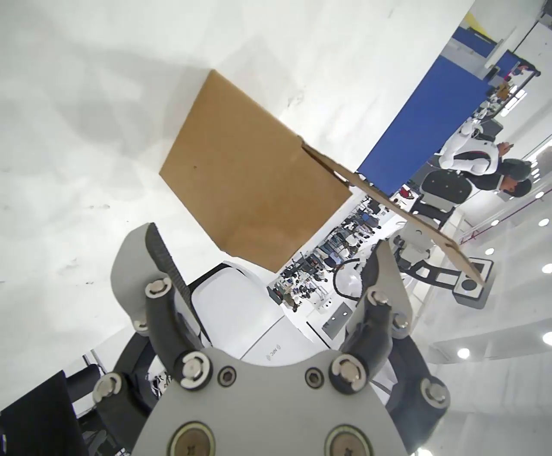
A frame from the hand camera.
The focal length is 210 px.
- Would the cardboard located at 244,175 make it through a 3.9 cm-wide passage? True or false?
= False.
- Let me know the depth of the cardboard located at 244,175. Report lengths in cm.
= 11.2
